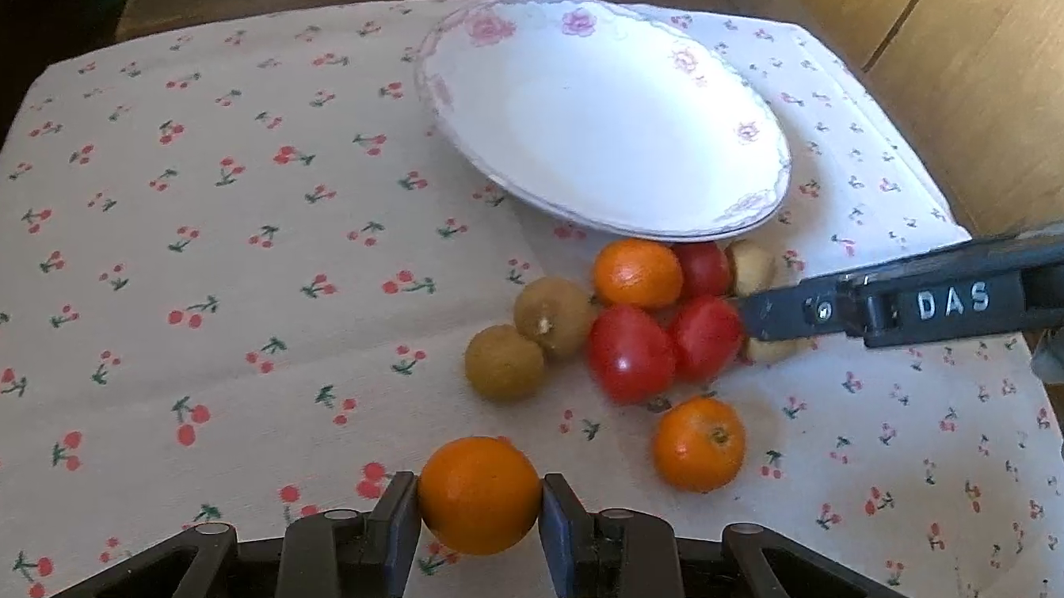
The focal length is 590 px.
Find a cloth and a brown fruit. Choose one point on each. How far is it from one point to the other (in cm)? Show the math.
Cloth: at (231, 268), depth: about 20.9 cm
Brown fruit: at (553, 314), depth: about 19.9 cm
Gap across the image: about 12.1 cm
Depth gap = 20.9 - 19.9 = 1.0 cm
Distance = sqrt(gap across the image^2 + depth gap^2) = sqrt(12.1^2 + 1.0^2) = 12.1 cm
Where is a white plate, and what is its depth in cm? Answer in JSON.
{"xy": [605, 118], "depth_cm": 28.1}
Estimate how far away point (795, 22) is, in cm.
78.8
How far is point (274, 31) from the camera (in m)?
0.29
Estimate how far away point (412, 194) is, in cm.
24.4
